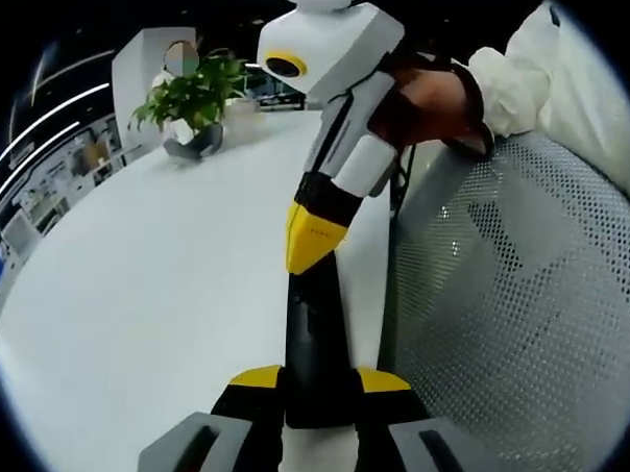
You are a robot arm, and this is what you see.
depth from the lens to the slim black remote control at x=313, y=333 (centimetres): 12.4
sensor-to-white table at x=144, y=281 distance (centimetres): 17.8
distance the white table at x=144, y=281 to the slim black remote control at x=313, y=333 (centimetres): 18.9
